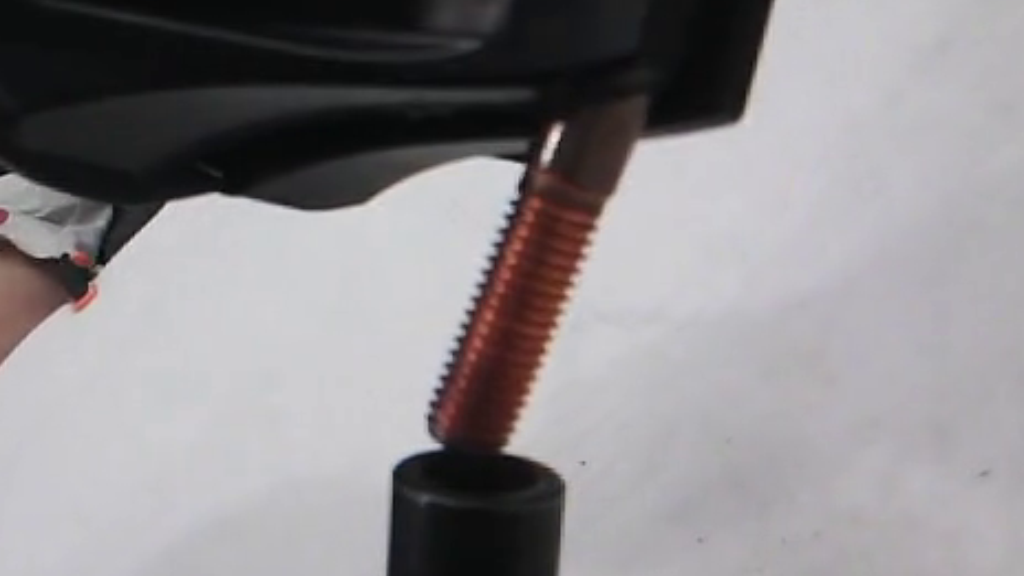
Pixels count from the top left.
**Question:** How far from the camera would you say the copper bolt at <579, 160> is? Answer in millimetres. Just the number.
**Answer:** 101

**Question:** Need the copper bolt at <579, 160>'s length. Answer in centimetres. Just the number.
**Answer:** 3.6

